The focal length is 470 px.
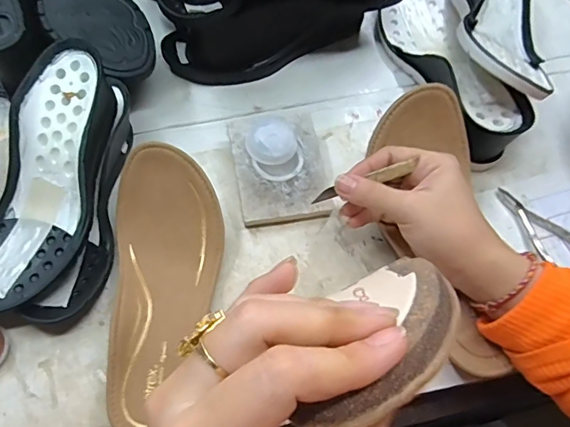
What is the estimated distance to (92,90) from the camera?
36.3 centimetres

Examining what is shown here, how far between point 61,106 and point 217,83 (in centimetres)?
18.6

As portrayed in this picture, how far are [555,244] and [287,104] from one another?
27.9 cm

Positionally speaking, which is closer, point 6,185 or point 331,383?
point 331,383

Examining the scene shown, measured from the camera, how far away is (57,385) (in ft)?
1.075

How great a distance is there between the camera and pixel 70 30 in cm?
42.6

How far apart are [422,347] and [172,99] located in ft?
1.327

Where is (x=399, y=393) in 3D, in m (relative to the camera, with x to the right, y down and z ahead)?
(0.034, 0.056, 0.146)

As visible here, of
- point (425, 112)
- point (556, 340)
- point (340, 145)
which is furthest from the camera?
point (340, 145)

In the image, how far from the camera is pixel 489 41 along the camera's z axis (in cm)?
48.9

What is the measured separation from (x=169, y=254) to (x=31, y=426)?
16.5cm

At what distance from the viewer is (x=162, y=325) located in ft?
1.145

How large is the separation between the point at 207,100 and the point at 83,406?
12.44 inches

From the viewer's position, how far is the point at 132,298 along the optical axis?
0.347 meters

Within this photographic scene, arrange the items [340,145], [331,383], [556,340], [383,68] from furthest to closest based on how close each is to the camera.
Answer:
[383,68], [340,145], [556,340], [331,383]

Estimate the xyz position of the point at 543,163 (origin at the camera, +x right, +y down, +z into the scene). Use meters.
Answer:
(0.237, -0.043, 0.488)

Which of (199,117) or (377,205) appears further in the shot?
(199,117)

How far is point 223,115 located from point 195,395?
0.377 m

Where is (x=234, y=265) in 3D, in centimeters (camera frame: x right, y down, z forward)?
(-4.6, 4.6, 39.9)

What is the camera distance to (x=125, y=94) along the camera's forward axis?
16.51 inches

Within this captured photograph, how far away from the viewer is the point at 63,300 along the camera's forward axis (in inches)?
13.69

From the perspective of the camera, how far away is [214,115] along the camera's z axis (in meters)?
0.483
